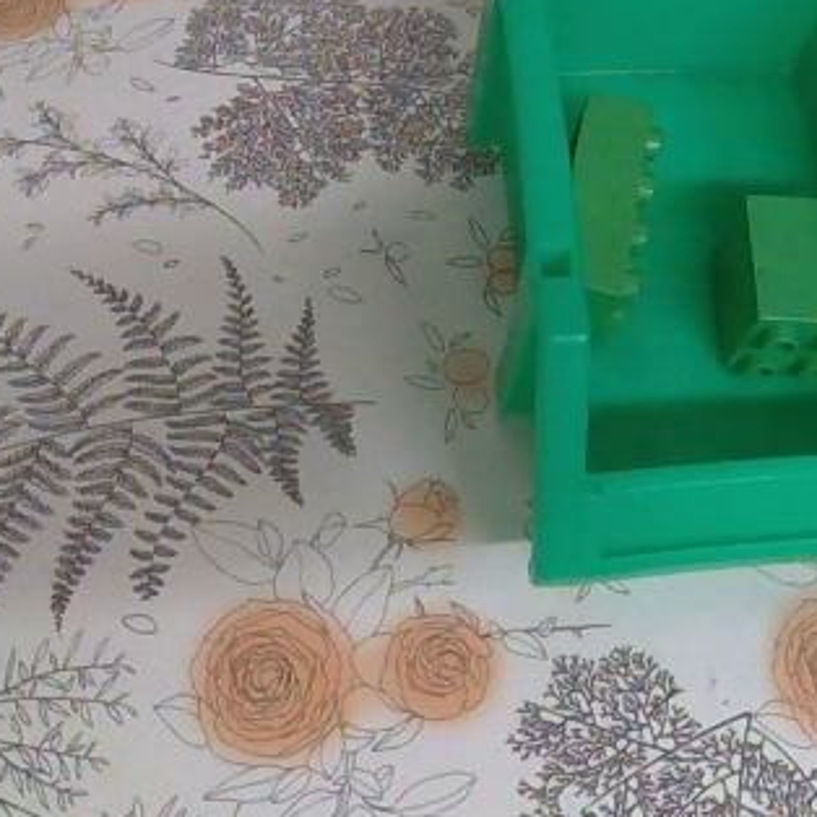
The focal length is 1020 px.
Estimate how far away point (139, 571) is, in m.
0.261
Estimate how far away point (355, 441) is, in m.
0.278
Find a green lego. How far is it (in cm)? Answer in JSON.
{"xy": [792, 269], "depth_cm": 26.8}
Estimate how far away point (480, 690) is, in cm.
25.4
